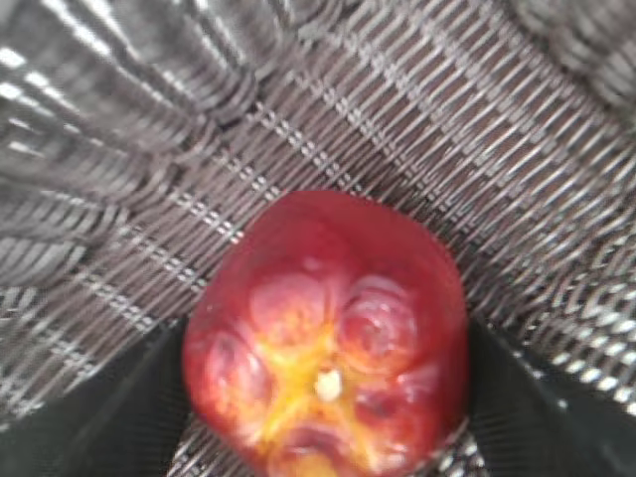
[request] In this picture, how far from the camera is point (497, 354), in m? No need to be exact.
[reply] 0.10 m.
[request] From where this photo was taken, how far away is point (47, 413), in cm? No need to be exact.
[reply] 8 cm.
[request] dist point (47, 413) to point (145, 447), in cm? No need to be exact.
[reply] 2 cm.
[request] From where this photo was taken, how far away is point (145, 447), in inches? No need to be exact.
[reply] 4 in.
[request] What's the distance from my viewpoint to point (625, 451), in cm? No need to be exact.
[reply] 7 cm.
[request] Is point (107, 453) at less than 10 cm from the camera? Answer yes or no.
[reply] Yes.
